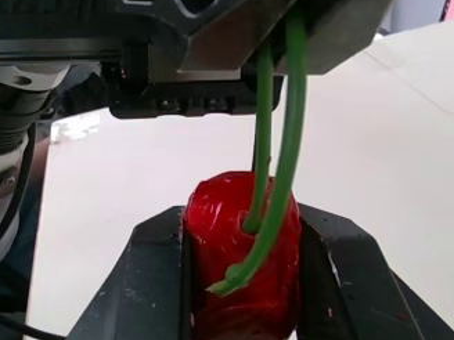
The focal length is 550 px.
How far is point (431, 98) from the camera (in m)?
0.522
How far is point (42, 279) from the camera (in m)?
0.430
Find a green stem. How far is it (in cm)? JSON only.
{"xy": [266, 67], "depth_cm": 7.2}
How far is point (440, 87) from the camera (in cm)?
53.5
